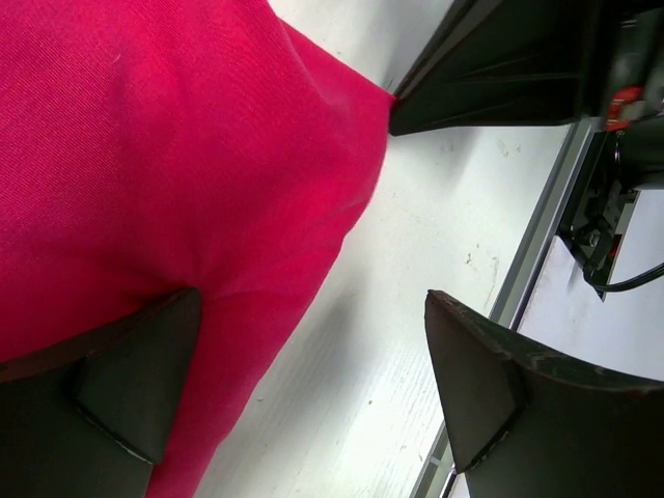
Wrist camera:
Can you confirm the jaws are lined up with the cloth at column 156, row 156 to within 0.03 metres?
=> Nope.
